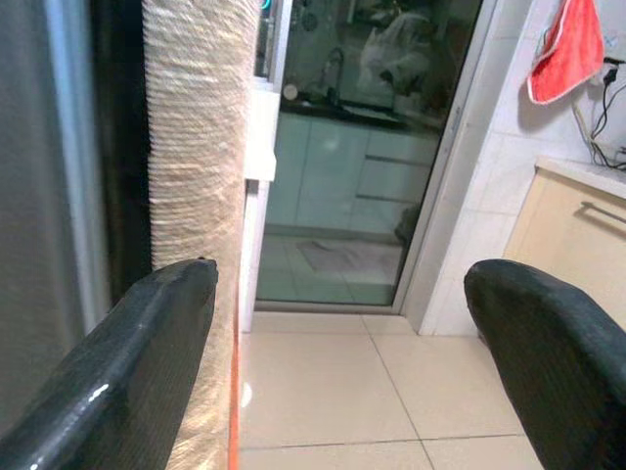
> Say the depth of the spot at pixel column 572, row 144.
1103 millimetres
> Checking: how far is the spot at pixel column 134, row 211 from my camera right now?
104 millimetres
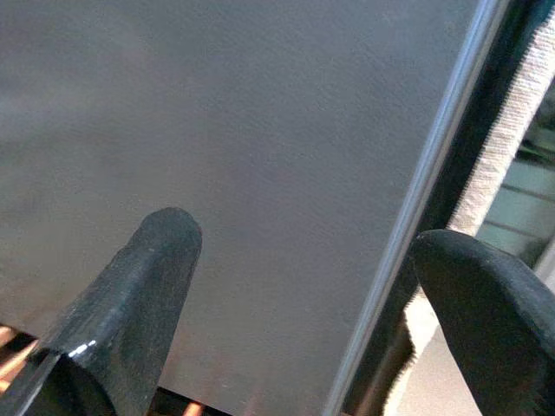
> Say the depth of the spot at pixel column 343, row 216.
208 millimetres
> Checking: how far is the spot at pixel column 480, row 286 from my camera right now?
74 millimetres
